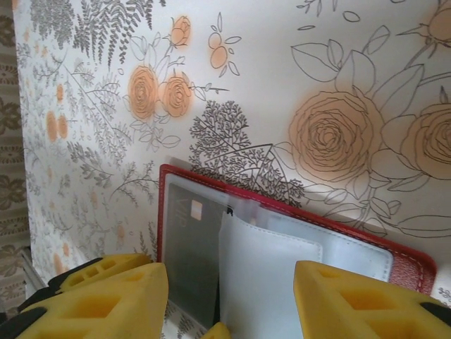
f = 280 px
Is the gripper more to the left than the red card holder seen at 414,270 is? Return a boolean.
True
